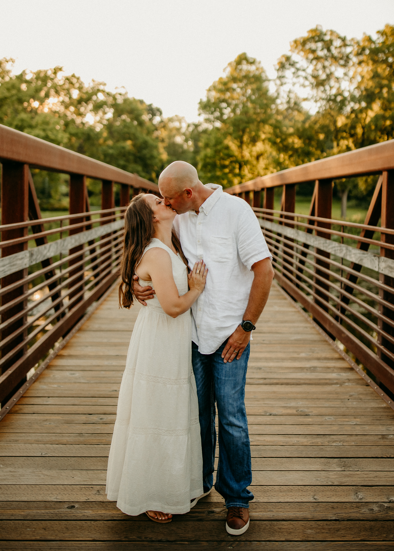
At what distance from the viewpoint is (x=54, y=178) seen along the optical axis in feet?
112

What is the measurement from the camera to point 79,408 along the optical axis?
3398 mm

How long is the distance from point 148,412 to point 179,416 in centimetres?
14

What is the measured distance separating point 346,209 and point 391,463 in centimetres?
4229

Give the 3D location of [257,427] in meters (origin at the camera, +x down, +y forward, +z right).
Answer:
(0.98, 3.15, 0.39)

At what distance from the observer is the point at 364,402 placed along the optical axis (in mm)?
3516

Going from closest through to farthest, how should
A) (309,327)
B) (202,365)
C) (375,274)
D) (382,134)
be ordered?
(202,365) < (309,327) < (375,274) < (382,134)

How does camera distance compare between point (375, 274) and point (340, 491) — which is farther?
point (375, 274)

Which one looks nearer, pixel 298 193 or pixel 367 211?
pixel 367 211

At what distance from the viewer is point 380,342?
12.1ft

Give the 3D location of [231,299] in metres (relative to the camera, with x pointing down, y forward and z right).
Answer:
(0.11, 2.23, 0.16)

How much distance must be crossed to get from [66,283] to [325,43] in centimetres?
2678

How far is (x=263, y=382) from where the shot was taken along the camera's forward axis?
393 centimetres

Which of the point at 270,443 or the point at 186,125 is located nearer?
the point at 270,443

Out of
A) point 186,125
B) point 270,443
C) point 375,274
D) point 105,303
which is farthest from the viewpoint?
point 186,125

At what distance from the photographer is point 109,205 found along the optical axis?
8.13 metres

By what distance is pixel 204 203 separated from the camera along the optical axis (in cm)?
221

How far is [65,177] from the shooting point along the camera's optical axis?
47.1m

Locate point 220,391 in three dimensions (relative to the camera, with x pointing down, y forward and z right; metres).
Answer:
(0.53, 2.24, 0.11)

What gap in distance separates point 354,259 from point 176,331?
7.72 ft

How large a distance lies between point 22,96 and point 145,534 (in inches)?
1482

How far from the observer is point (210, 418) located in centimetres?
240

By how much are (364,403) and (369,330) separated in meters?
6.31
